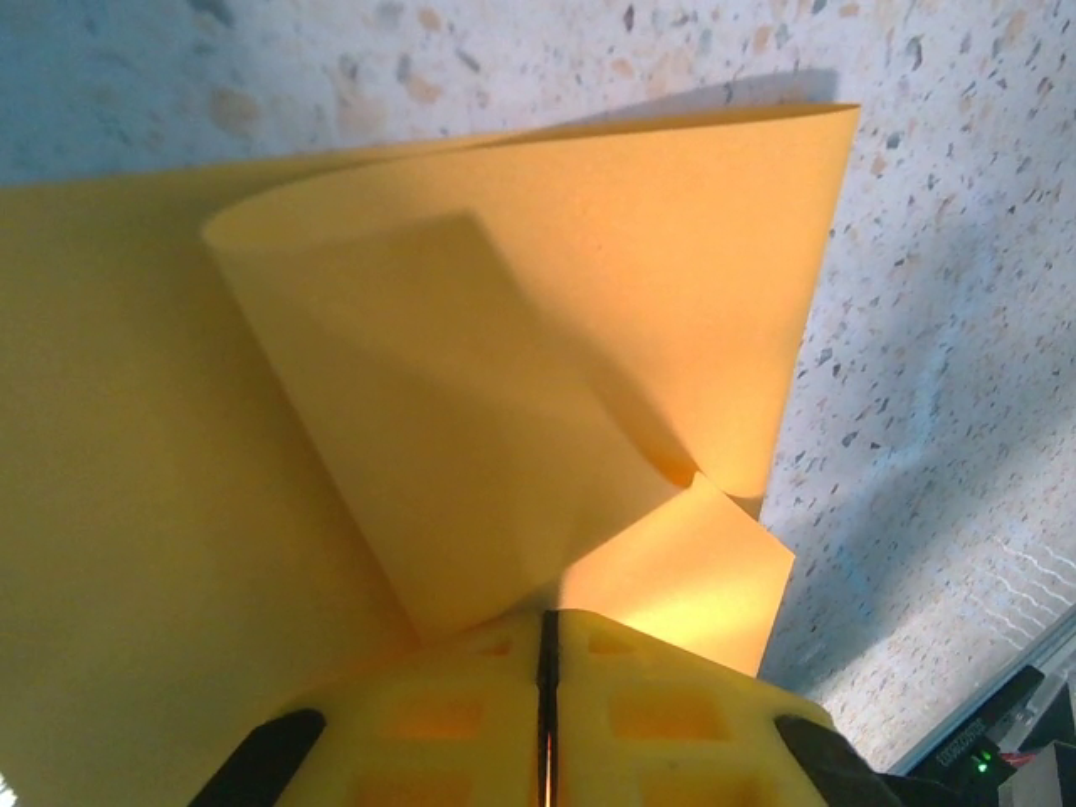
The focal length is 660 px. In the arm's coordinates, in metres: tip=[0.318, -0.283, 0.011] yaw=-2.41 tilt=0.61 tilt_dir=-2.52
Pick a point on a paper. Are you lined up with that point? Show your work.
Paper: at (192, 572)
Where the gripper would land, going straight down: (541, 636)
Gap right in the image ≈ -0.037 m
Gap up in the image ≈ 0.033 m
Image right, in the arm's axes = (cos(yaw), sin(yaw)) = (cos(-2.41), sin(-2.41)) = (-0.744, -0.668)
Image up, in the arm's axes = (-sin(yaw), cos(yaw)) = (0.668, -0.744)
Move = gap right × image right + gap up × image up = -0.037 × (-0.744, -0.668) + 0.033 × (0.668, -0.744) = (0.050, 0.000) m
New position = tip + move = (0.318, -0.283) + (0.050, 0.000) = (0.368, -0.283) m
Distance to move = √(0.050² + 0.000²) = 0.050 m
Lined up (within 0.02 m)? 0.050 ≥ 0.02, so no
